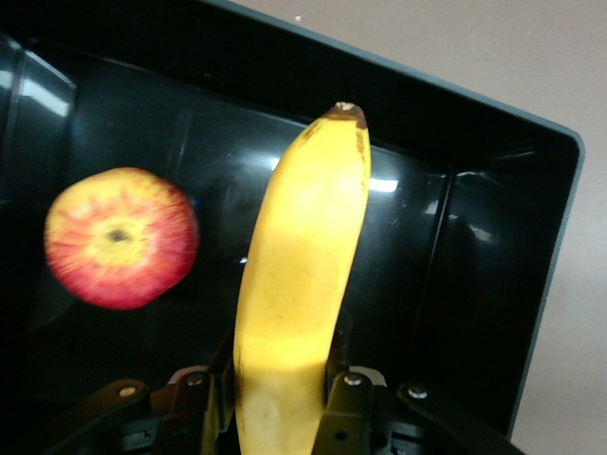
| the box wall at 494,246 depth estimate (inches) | 9.4 |
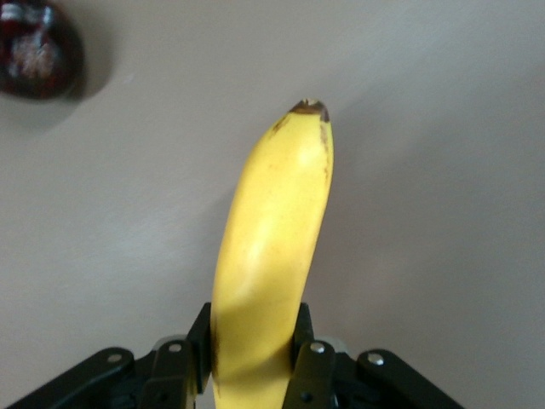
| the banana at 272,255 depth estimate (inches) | 4.7 |
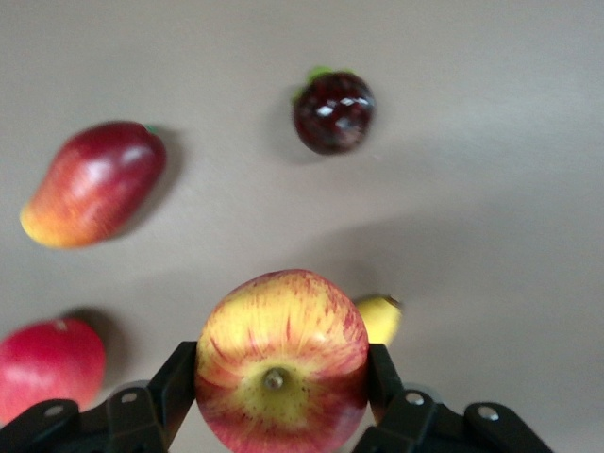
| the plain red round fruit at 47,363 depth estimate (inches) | 10.2 |
